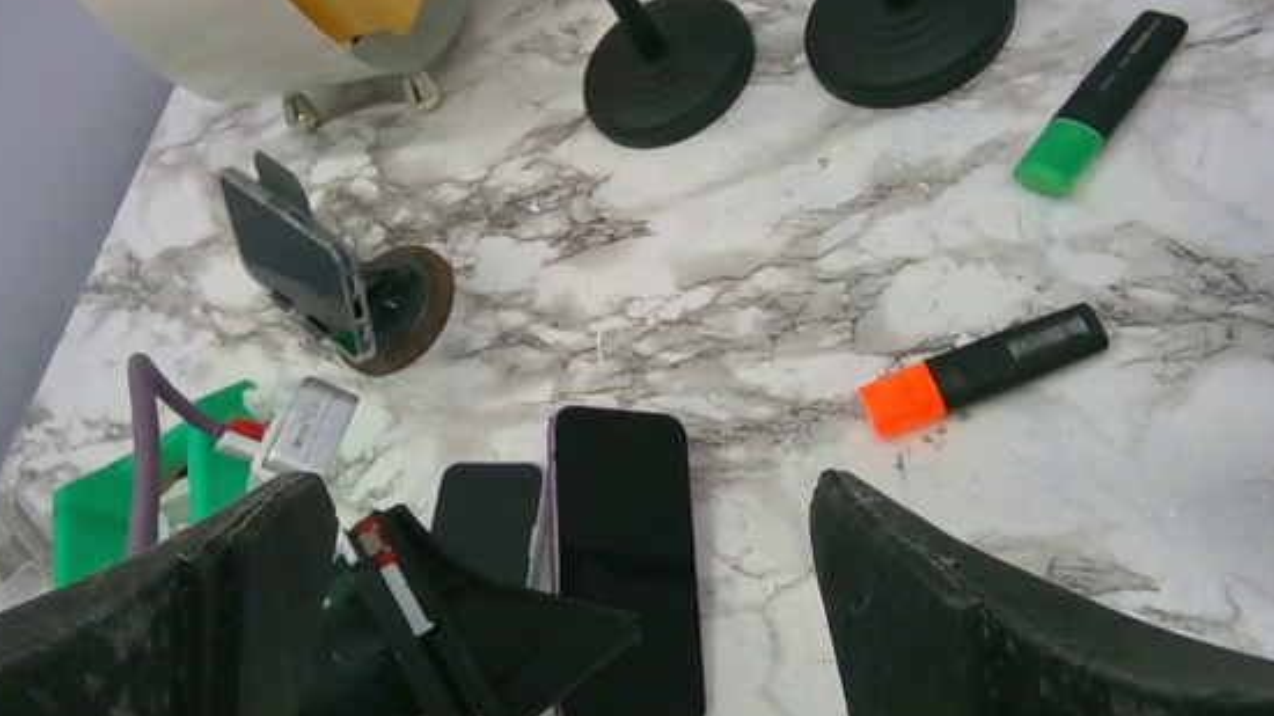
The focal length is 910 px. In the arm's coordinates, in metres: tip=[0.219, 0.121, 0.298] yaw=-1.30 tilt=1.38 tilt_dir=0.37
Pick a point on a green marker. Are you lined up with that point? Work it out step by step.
Green marker: at (1108, 96)
Going straight down, the gripper lands at: (893, 710)
Gap right in the picture ≈ 0.144 m
Gap up in the picture ≈ 0.262 m
Picture right, in the arm's axes = (cos(yaw), sin(yaw)) = (cos(-1.30), sin(-1.30)) = (0.267, -0.964)
Picture up, in the arm's axes = (-sin(yaw), cos(yaw)) = (0.964, 0.267)
Move = gap right × picture right + gap up × picture up = 0.144 × (0.267, -0.964) + 0.262 × (0.964, 0.267) = (0.291, -0.069) m
Goal = tip + move = (0.219, 0.121) + (0.291, -0.069) = (0.510, 0.052) m
Length of the move = √(0.291² + (-0.069)²) = 0.299 m
Lined up (within 0.02 m)? 0.299 ≥ 0.02, so no
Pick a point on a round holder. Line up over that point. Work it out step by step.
Round holder: at (881, 56)
Going straight down, the gripper lands at: (893, 710)
Gap right in the picture ≈ 0.049 m
Gap up in the picture ≈ 0.328 m
Picture right, in the arm's axes = (cos(yaw), sin(yaw)) = (cos(-1.30), sin(-1.30)) = (0.267, -0.964)
Picture up, in the arm's axes = (-sin(yaw), cos(yaw)) = (0.964, 0.267)
Move = gap right × picture right + gap up × picture up = 0.049 × (0.267, -0.964) + 0.328 × (0.964, 0.267) = (0.329, 0.040) m
Goal = tip + move = (0.219, 0.121) + (0.329, 0.040) = (0.548, 0.161) m
Length of the move = √(0.329² + 0.040²) = 0.331 m
Lined up already (within 0.02 m)? 0.331 ≥ 0.02, so no
